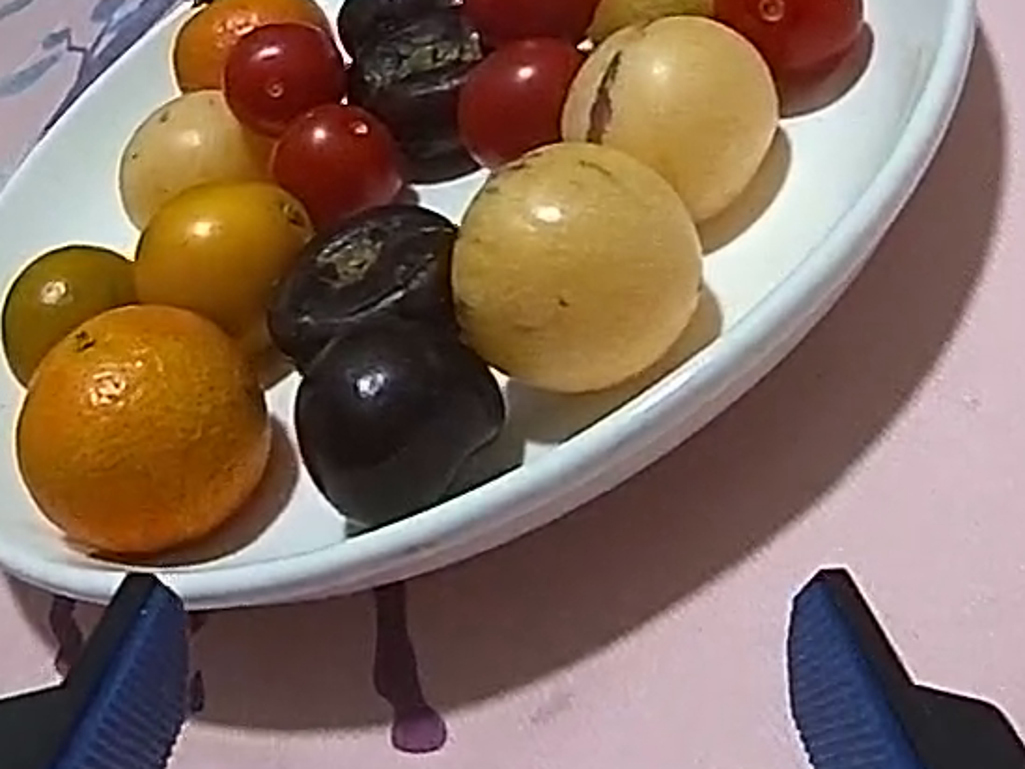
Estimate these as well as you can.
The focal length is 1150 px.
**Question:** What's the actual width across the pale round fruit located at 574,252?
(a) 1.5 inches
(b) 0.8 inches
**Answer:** (a) 1.5 inches

